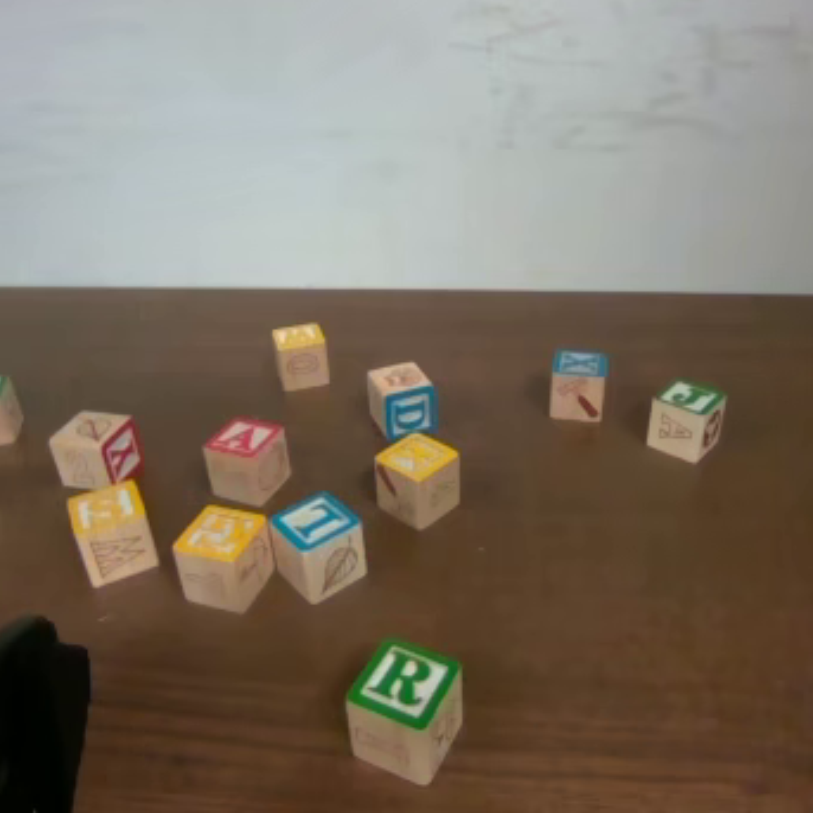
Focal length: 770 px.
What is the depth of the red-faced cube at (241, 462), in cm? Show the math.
Physical size: about 4.1 cm
Opposite edges: (207, 462), (287, 462)
Size in pixels = 287 - 207 = 80 px
Depth = focal length * physical size / size in pixels = 770 * 4.1 / 80 = 39.5 cm
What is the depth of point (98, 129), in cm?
59.5
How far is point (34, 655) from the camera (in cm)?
8.3
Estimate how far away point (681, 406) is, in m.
0.414
